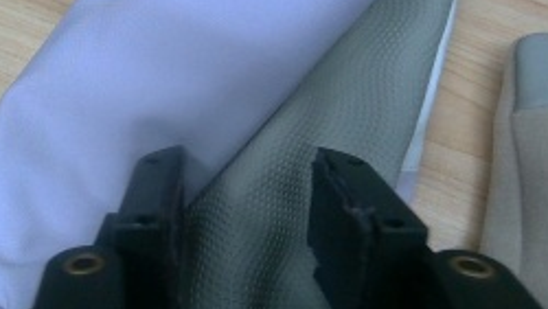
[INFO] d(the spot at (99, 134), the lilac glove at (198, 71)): 0.8in.
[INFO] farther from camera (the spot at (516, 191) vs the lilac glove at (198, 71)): The spot at (516, 191).
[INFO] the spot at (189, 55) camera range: 3.3in.
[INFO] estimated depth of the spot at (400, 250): 2.7in.
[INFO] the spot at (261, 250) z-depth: 3.4in.
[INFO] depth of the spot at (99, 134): 3.2in.
